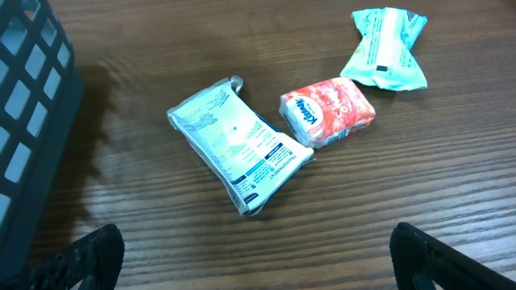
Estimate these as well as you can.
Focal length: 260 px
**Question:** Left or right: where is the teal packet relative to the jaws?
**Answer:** right

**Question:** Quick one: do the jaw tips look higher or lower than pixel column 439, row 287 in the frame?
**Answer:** higher

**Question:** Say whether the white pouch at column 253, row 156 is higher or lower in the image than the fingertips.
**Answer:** higher

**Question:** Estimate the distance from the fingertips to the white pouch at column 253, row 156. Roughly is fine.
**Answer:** 12 cm

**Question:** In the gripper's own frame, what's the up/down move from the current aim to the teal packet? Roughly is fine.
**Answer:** 3 cm up

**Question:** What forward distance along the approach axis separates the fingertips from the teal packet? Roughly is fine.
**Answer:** 21 cm

